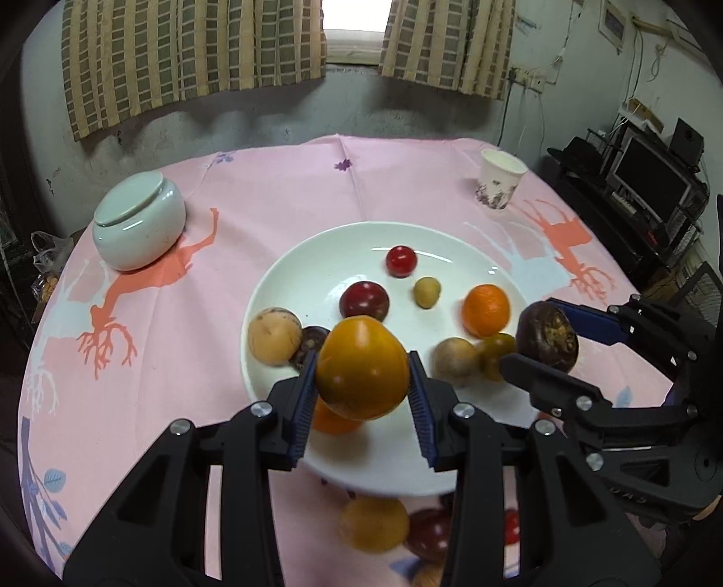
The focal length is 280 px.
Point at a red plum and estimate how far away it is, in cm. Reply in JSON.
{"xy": [363, 300], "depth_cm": 21.6}
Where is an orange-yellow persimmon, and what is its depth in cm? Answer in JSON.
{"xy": [361, 366], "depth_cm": 9.4}
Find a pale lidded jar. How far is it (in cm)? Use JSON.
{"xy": [138, 223], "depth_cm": 23.0}
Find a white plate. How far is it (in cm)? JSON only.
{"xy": [289, 266], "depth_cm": 24.8}
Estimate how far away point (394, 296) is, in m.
0.264
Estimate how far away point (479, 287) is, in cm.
22.8
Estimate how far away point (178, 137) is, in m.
0.700
